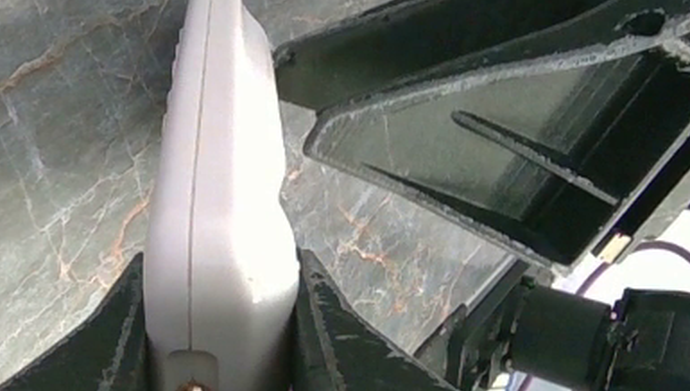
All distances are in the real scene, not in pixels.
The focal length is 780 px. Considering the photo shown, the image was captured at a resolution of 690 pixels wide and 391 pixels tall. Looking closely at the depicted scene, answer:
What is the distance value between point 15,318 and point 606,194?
0.15m

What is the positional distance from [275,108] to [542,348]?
428 millimetres

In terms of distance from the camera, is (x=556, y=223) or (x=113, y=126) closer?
(x=113, y=126)

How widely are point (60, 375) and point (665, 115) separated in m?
0.16

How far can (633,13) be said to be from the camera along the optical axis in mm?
187

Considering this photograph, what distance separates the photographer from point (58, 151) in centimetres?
17.9

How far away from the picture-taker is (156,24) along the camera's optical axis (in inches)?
7.85

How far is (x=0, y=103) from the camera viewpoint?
161 mm

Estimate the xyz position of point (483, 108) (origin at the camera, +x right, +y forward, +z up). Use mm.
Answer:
(32, 192, 21)

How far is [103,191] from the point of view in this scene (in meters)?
0.20

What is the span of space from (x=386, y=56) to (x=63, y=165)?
9.0 cm

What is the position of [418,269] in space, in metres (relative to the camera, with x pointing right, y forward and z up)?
(0.036, 0.412, -0.038)

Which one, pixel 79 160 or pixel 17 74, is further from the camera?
pixel 79 160

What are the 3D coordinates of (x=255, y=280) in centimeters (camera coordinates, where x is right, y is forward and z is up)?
(-1.2, 9.9, -1.1)

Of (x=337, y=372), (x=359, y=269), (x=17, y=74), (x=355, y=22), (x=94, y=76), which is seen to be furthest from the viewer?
(x=359, y=269)

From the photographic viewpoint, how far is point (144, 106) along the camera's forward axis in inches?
7.95

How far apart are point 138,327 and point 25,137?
8.7 cm

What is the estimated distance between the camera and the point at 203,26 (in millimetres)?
163

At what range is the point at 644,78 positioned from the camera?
0.665 feet

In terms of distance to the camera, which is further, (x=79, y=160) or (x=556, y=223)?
(x=556, y=223)

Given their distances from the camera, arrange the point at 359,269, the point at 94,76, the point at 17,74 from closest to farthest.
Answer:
the point at 17,74, the point at 94,76, the point at 359,269

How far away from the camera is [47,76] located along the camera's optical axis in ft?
0.56

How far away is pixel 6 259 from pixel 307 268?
0.08 m
